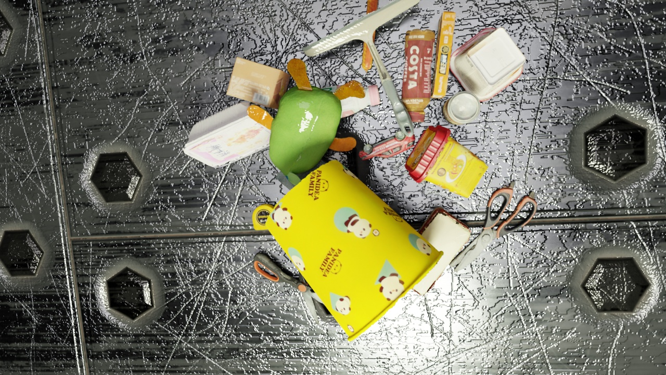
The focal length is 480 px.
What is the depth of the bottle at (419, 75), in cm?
94.0
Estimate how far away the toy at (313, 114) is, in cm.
90.9
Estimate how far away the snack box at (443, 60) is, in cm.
92.0
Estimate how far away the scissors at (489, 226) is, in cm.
97.7
